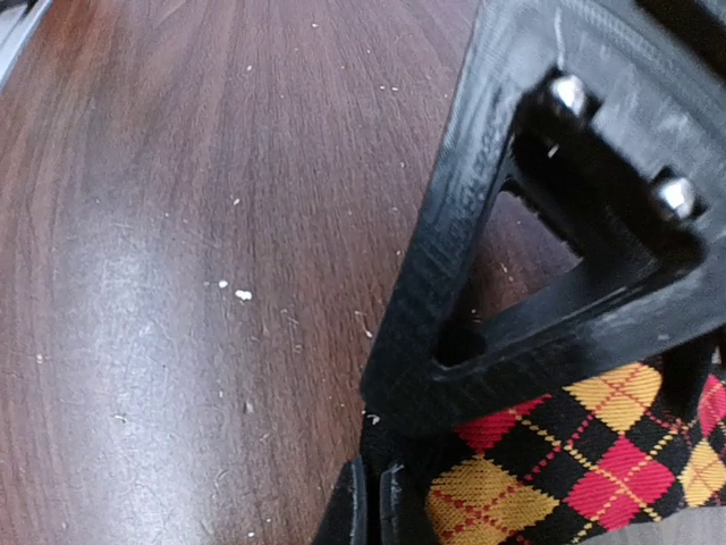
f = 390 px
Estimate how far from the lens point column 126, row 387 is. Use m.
around 0.090 m
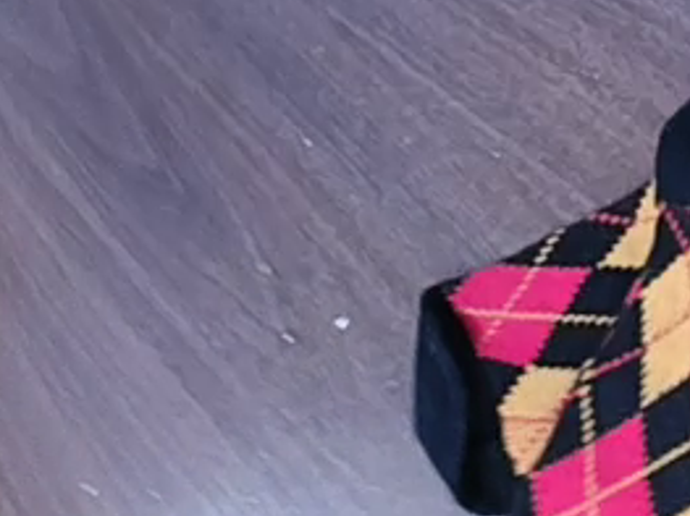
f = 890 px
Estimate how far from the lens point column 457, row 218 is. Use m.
around 0.298 m
